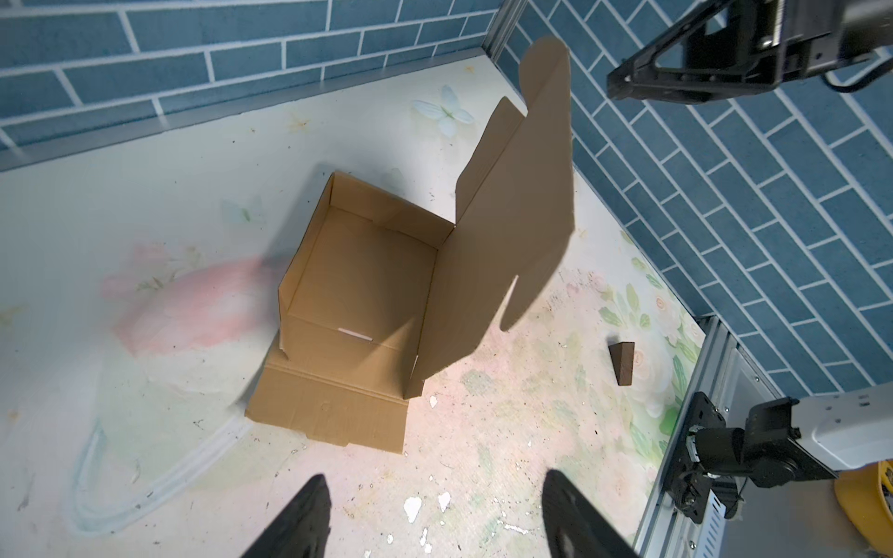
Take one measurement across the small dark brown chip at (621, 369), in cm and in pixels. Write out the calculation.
Physical size ≈ 6.3 cm
Opposite edges: (621, 342), (621, 385)
Size in pixels = 385 − 342 = 43 px
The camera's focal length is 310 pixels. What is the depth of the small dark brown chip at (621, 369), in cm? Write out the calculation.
Depth = focal length × physical size / size in pixels = 310 × 6.3 / 43 = 45.4 cm
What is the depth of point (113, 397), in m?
0.251
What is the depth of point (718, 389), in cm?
58.2
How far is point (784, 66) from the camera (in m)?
0.177
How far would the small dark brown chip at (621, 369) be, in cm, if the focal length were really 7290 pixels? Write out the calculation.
Depth = focal length × physical size / size in pixels = 7290 × 6.3 / 43 = 1068.1 cm
